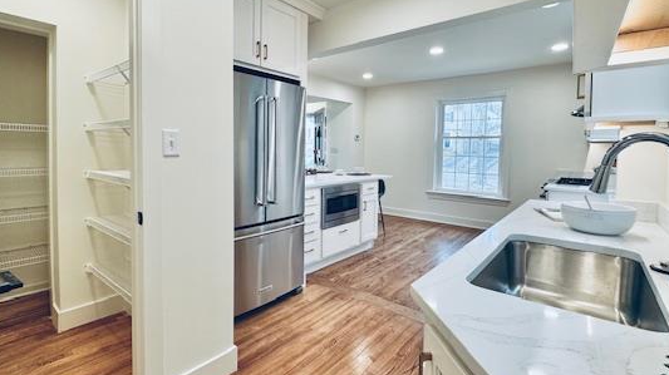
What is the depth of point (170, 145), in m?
1.538
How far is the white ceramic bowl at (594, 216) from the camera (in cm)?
140.3
